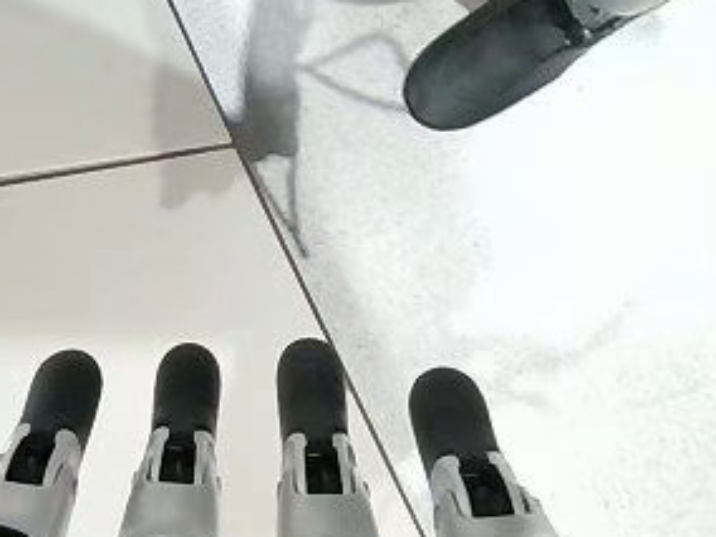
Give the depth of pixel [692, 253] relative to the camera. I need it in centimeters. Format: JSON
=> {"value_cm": 57}
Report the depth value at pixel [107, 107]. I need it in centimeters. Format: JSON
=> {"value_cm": 35}
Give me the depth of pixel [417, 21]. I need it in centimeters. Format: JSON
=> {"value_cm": 56}
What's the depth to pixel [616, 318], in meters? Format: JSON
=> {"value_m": 0.58}
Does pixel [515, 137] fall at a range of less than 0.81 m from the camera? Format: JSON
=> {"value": true}
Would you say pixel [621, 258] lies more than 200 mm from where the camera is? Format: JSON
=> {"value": true}
